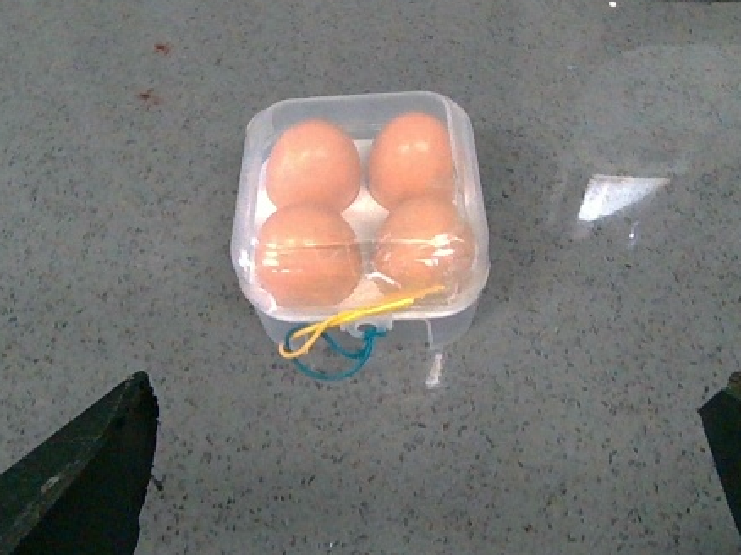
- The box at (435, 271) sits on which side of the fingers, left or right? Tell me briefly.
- My answer: right.
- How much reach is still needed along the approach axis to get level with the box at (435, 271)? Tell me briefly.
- The box at (435, 271): 6in.
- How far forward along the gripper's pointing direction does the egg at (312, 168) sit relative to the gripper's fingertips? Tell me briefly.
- 7in.
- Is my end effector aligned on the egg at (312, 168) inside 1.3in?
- no
